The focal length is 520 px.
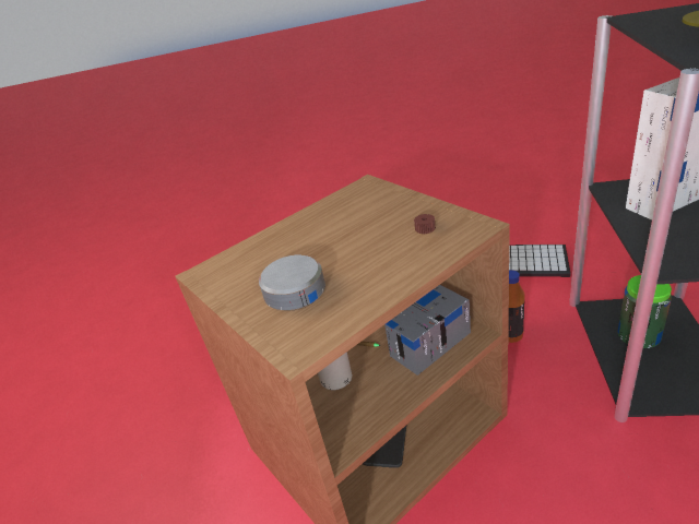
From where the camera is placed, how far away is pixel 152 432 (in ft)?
3.611

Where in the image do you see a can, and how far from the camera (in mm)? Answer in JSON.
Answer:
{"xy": [292, 283], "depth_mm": 659}

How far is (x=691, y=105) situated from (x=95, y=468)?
1184mm

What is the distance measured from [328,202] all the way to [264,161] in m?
1.428

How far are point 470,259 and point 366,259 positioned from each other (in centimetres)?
14.5

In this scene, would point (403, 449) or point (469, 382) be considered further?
point (469, 382)

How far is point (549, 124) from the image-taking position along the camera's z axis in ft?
6.782

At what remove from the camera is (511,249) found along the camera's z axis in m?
1.398

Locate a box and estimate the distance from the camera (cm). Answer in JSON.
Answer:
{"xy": [428, 329], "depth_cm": 79.2}

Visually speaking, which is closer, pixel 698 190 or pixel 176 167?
pixel 698 190

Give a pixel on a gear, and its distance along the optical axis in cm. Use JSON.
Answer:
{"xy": [424, 224], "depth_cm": 75.9}

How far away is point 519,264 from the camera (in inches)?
52.87

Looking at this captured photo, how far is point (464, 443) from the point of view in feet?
3.076

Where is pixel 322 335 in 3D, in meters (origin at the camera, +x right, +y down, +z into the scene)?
(-0.032, 0.089, 0.621)

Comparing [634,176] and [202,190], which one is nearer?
[634,176]

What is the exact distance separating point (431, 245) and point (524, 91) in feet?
6.530

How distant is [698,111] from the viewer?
0.810 meters

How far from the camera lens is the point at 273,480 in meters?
0.959

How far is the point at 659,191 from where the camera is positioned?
68.6cm

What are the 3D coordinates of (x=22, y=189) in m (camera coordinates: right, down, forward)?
(-1.553, -0.345, 2.455)
